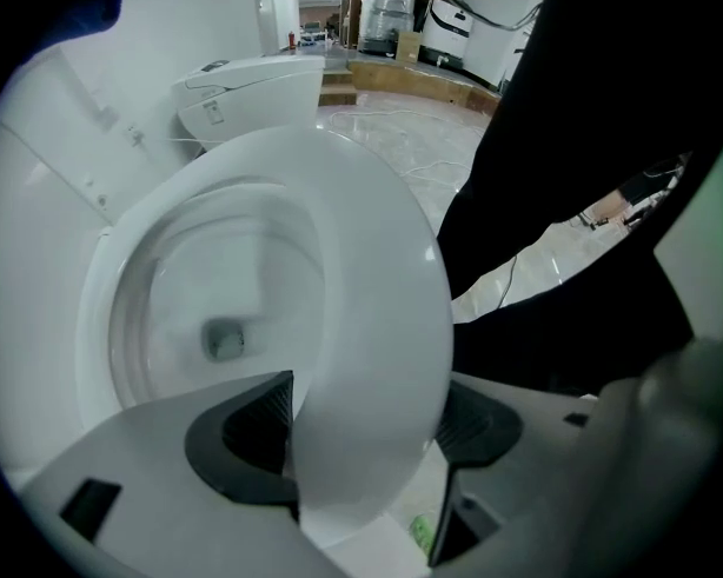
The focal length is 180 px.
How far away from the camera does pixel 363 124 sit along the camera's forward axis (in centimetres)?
89.0

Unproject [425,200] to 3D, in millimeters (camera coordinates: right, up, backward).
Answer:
(286, 394, -718)

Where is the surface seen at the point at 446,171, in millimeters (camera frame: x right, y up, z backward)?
(444, 611, -769)

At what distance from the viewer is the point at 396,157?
797 millimetres

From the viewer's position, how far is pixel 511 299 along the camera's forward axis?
2.109 ft

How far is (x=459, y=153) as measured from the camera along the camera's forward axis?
32.14 inches

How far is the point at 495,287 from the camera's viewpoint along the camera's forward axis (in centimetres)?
65.8

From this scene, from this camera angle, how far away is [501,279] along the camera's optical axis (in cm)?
66.5

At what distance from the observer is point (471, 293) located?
2.149ft

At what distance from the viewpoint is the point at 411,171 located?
2.520 feet

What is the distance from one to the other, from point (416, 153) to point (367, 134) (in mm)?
319

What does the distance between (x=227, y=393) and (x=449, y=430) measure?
0.295 feet

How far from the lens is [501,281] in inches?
26.12

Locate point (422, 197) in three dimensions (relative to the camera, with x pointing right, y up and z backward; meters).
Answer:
(0.273, 0.413, -0.723)
